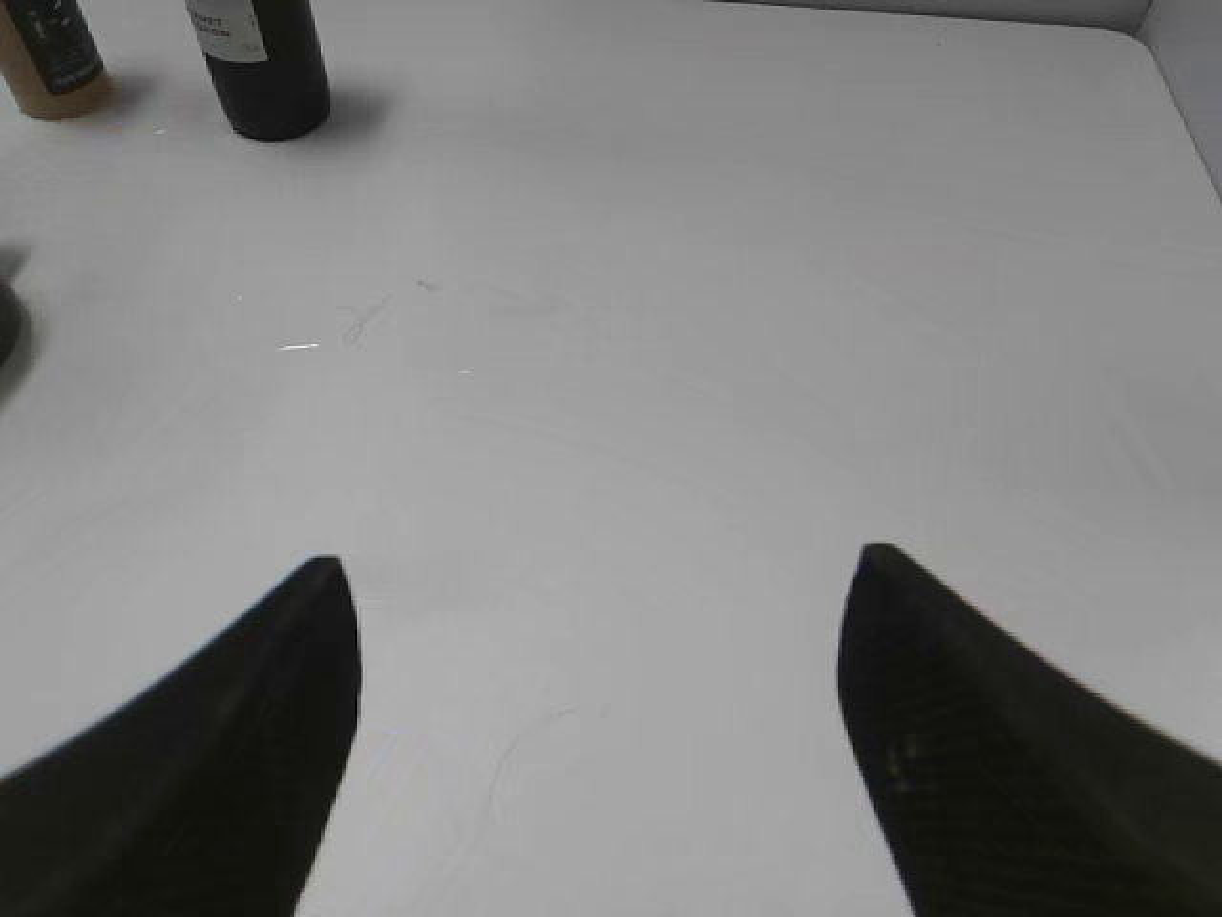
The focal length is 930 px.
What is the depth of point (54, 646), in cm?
33.2
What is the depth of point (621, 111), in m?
0.546
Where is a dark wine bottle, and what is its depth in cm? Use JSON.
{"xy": [260, 42], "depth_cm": 48.0}
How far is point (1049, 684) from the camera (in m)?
0.087
